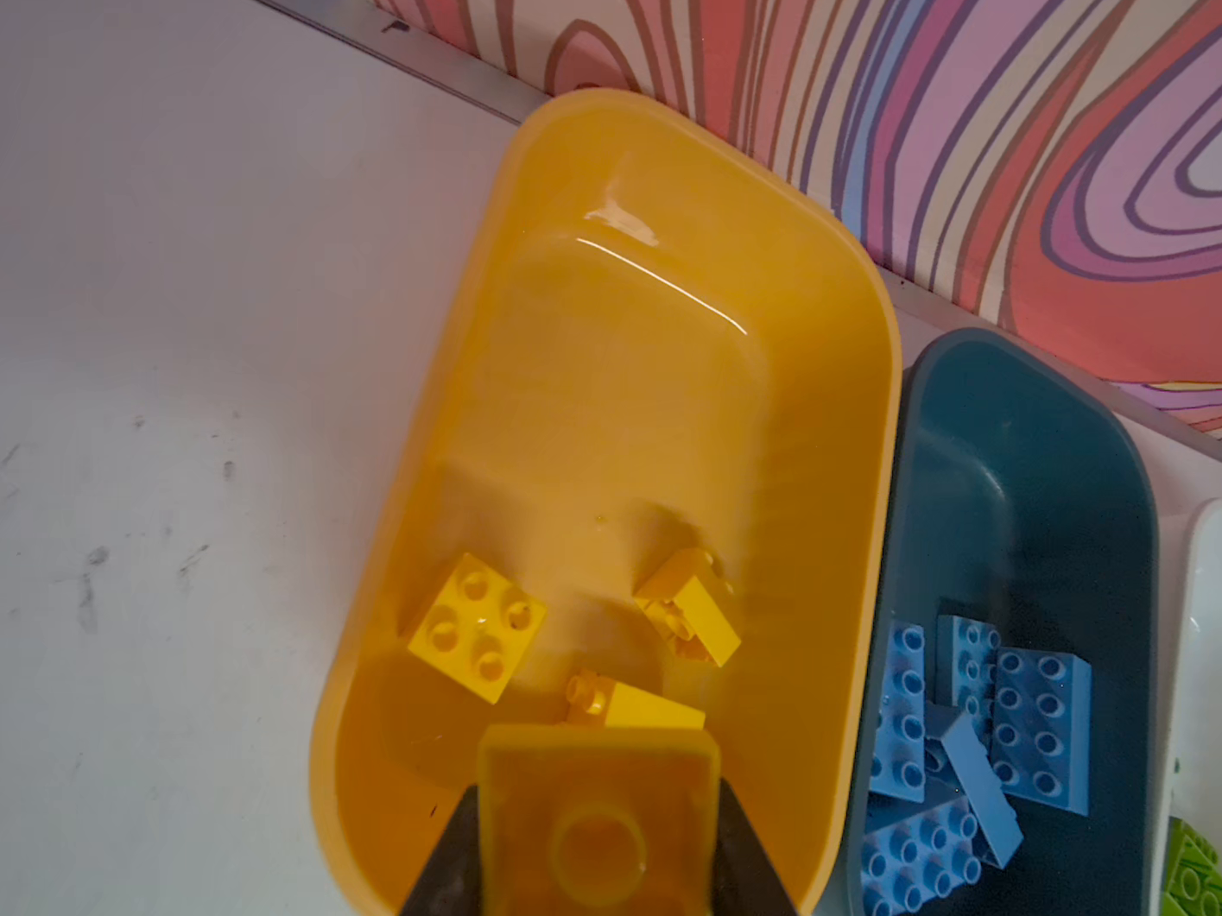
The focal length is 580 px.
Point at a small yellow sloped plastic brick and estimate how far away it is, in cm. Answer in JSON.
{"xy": [599, 803], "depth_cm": 6.7}
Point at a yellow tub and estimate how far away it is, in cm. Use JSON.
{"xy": [662, 389], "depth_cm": 25.7}
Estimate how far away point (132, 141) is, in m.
0.20
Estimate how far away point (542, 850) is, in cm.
6.8
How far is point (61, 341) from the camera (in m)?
0.18
